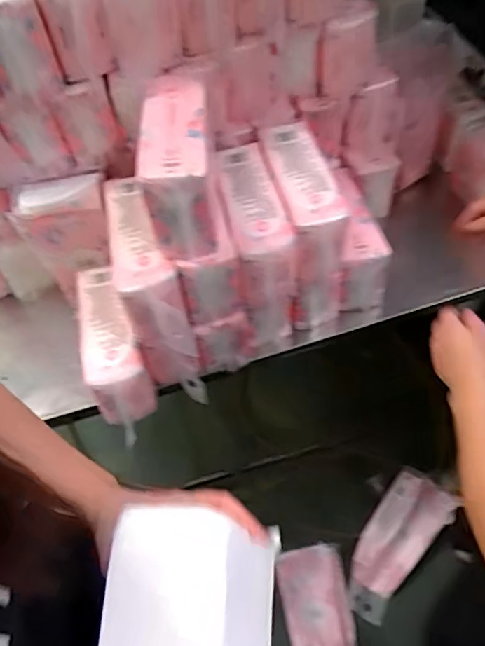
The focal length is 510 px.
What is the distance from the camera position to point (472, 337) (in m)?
0.598

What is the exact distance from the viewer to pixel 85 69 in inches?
28.36

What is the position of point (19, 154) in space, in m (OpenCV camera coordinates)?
(-0.351, -0.266, 0.803)

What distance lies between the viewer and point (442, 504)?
1.251 metres

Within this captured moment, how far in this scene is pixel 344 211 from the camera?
2.441 feet

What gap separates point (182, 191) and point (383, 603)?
1093 mm

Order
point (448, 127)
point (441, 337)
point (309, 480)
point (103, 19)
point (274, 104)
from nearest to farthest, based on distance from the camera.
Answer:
point (441, 337)
point (103, 19)
point (274, 104)
point (448, 127)
point (309, 480)

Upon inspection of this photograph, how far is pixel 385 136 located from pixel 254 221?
15.99 inches

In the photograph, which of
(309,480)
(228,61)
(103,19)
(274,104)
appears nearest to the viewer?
(103,19)

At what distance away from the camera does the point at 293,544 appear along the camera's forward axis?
1251mm

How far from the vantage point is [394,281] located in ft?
4.303

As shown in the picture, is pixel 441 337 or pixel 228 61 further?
pixel 228 61

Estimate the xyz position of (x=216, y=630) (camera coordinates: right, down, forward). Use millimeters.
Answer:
(-16, 192, 318)

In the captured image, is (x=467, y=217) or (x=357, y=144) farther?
(x=357, y=144)

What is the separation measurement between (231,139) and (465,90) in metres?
0.572

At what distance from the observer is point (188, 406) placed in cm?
146.0

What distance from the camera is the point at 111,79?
0.759m

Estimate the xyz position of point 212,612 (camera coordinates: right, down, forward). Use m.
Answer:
(-0.019, 0.183, 0.322)

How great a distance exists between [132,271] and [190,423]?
834mm

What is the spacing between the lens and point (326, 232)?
728mm

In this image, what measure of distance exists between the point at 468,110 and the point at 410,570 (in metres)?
1.067

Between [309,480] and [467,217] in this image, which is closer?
[467,217]

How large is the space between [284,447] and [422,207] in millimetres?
707
